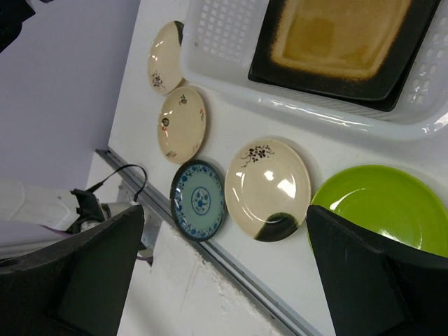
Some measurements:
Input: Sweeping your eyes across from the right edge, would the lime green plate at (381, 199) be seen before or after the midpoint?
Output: before
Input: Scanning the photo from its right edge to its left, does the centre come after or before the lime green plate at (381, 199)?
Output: after
